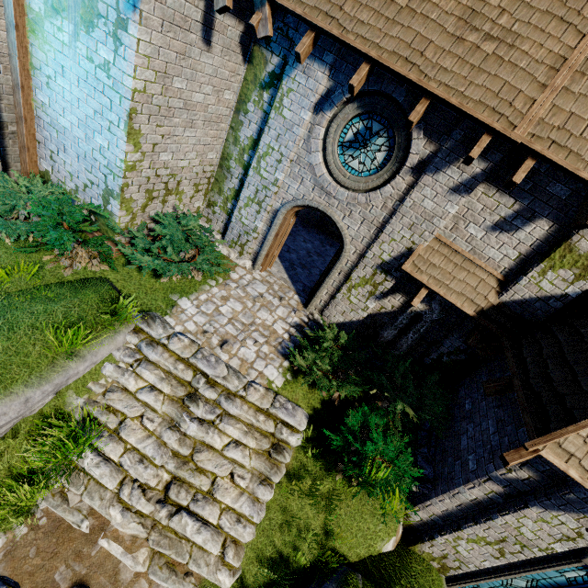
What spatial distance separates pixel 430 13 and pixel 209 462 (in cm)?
955

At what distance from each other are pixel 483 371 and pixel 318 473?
4687mm

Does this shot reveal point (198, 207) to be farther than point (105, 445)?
Yes

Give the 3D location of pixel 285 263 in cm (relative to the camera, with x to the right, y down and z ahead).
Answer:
(-31, -108, 1034)

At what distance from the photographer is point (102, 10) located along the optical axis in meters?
4.84

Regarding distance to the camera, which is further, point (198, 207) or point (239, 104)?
point (198, 207)

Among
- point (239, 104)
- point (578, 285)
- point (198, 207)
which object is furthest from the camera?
point (198, 207)

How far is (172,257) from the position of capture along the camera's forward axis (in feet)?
23.1

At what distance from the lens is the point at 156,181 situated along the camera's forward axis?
7.01 metres

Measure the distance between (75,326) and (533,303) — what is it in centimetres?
918

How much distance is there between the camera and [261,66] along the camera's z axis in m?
6.93

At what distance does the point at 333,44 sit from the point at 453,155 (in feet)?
10.9

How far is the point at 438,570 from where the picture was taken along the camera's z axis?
6.43m

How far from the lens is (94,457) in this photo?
559 centimetres

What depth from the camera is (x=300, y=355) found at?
7.48m

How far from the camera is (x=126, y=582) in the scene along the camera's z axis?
5.02 metres

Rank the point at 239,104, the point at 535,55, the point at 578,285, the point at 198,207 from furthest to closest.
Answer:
the point at 198,207, the point at 239,104, the point at 578,285, the point at 535,55

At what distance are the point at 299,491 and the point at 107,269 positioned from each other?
6.56m

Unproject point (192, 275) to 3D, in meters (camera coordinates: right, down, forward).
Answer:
(-2.52, -0.47, 7.29)

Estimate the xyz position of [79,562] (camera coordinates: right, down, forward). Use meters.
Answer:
(-3.61, 4.52, 4.94)

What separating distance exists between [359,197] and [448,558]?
26.4 feet

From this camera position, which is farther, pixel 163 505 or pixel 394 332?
pixel 394 332

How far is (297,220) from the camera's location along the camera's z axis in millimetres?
13531
